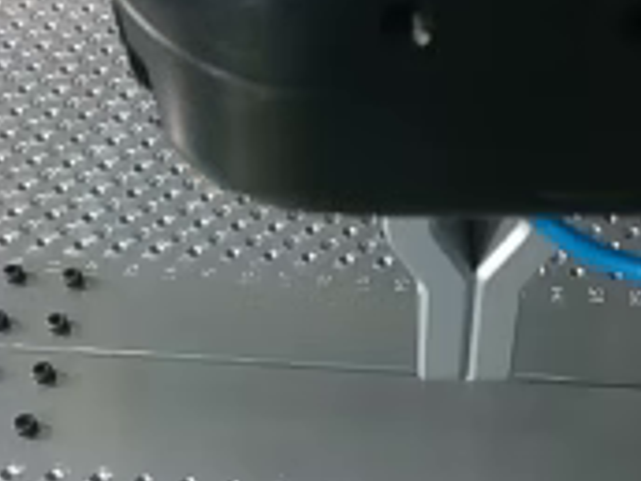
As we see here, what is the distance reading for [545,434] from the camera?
1.684 feet

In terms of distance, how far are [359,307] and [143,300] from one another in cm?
10.9

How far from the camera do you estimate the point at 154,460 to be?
0.510 meters

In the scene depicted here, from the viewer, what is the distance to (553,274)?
58.1 centimetres

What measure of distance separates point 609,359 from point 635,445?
0.162 ft

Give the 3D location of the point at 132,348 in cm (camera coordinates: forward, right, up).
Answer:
(55.4, -9.1, -5.3)

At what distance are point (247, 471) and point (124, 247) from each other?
0.154 meters

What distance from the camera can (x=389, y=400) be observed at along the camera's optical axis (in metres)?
0.528

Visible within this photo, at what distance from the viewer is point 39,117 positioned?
2.205 feet

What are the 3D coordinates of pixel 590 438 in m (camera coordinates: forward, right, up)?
(0.510, 0.124, -0.091)

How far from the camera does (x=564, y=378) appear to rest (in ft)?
1.752

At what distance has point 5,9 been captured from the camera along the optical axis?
0.742 metres

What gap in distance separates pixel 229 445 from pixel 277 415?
27 mm

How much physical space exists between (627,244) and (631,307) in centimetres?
4.4

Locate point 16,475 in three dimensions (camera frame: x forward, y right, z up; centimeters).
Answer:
(50.9, -13.5, -10.5)

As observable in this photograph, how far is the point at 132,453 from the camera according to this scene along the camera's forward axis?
1.682 feet

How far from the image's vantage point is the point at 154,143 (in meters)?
0.656
